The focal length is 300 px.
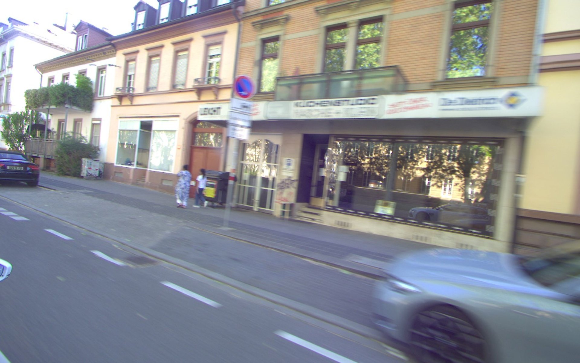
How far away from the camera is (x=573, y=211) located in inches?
281

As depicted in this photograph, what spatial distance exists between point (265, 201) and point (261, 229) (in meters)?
7.14

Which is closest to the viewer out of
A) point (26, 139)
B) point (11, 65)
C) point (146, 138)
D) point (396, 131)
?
point (396, 131)

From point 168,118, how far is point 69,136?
8.24 metres

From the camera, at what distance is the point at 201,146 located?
47.7ft

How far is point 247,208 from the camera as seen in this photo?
508 inches

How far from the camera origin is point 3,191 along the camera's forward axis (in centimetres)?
1113

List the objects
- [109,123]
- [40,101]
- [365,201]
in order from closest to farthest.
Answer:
1. [365,201]
2. [109,123]
3. [40,101]

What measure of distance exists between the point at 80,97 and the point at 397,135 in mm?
20064

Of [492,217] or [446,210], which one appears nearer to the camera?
[492,217]

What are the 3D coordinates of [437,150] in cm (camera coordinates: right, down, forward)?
(510, -132, 1039)

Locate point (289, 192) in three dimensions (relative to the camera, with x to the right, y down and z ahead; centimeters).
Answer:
(-6, 11, 1138)

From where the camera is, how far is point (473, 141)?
823 cm

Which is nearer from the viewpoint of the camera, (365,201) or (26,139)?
(365,201)

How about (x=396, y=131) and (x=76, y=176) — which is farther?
(x=76, y=176)

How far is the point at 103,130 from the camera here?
62.6 ft

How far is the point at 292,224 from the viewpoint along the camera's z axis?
9.94 m

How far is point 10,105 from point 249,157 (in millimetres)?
29695

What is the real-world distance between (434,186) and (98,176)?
19.7 metres

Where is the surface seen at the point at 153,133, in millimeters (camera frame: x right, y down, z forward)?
(-7531, -2967, 16307)

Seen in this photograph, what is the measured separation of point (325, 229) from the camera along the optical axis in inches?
374

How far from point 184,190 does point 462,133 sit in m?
9.13

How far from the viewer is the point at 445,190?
16216 mm
